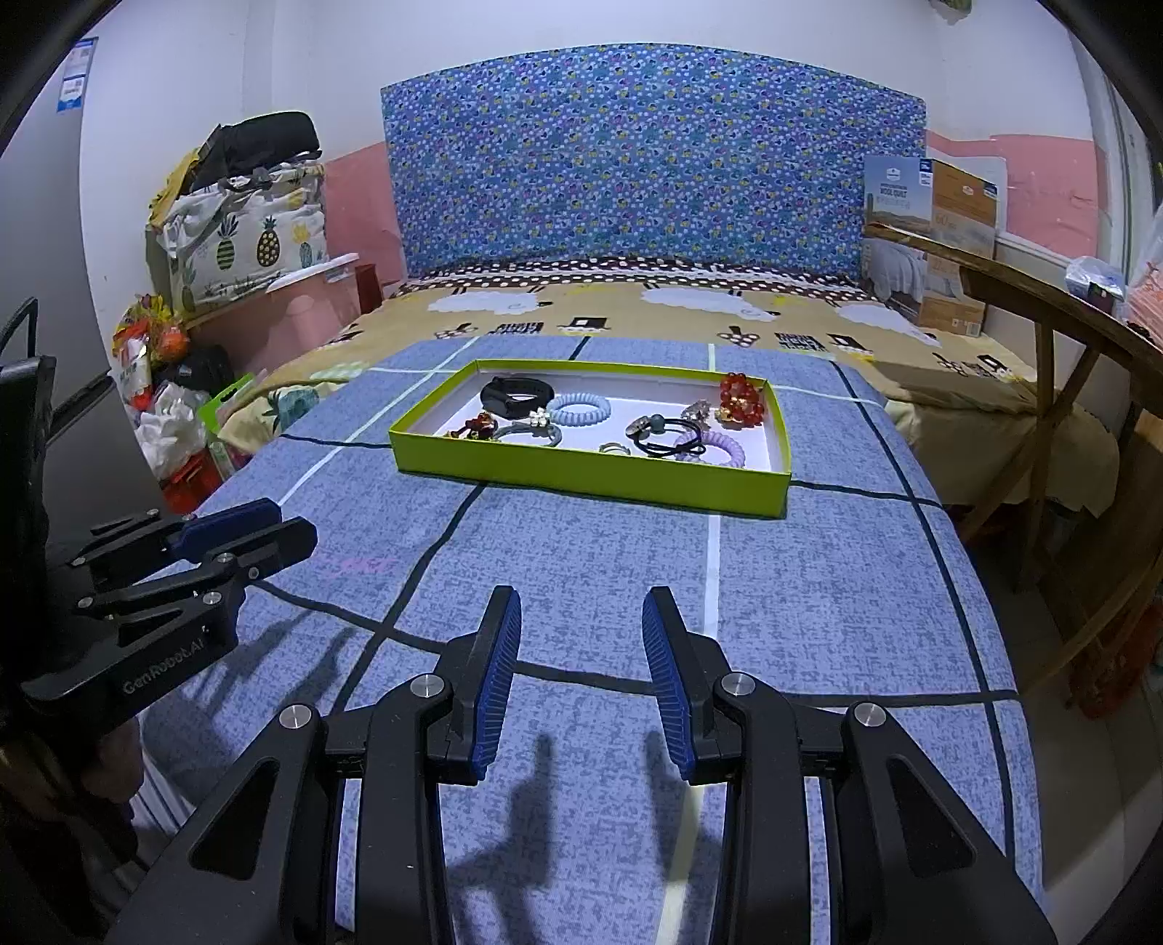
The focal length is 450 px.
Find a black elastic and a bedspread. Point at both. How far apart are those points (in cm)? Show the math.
Black elastic: at (498, 398), depth ~ 37.5 cm
Bedspread: at (842, 602), depth ~ 20.3 cm
Difference in the image plane ~ 24.9 cm
Depth difference = 37.5 - 20.3 = 17.2 cm
Total distance = sqrt(difference in the image plane**2 + depth difference**2) = sqrt(24.9**2 + 17.2**2) = 30.3 cm
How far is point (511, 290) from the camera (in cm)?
117.2
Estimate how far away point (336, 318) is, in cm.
109.3
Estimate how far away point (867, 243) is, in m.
1.11
